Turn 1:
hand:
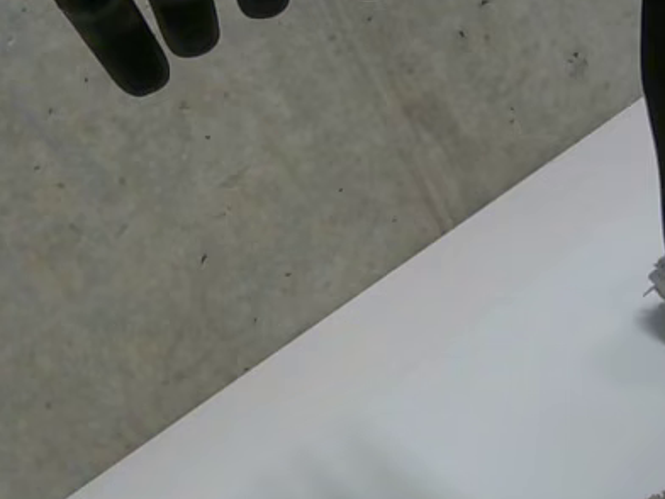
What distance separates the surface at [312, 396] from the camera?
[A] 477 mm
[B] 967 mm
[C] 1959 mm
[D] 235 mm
[A] 477 mm
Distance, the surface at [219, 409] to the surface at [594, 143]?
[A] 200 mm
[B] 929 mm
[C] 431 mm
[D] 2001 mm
[C] 431 mm
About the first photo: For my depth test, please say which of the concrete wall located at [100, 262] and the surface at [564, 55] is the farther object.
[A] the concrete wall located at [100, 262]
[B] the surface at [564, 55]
[B] the surface at [564, 55]
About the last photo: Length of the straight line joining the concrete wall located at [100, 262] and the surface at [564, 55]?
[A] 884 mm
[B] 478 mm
[B] 478 mm
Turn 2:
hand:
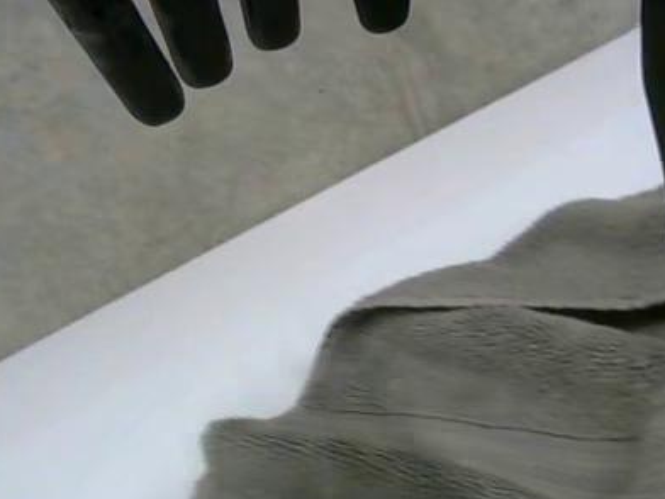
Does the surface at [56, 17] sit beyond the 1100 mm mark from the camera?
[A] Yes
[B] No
[B] No
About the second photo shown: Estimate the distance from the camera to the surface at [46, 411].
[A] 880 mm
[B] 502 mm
[B] 502 mm
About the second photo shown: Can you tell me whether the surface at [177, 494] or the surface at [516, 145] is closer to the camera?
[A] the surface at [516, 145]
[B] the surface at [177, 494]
[B] the surface at [177, 494]
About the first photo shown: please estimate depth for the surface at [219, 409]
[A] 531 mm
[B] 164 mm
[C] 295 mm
[A] 531 mm
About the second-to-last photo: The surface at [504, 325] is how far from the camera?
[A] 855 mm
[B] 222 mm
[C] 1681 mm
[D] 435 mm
[D] 435 mm
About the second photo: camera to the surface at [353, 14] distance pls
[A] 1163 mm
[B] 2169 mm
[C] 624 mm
[C] 624 mm
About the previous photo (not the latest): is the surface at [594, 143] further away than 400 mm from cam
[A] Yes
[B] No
[A] Yes
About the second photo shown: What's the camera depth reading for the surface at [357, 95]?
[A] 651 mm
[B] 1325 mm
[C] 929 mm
[A] 651 mm
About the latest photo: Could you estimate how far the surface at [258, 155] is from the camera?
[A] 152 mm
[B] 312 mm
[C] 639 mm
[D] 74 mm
[C] 639 mm
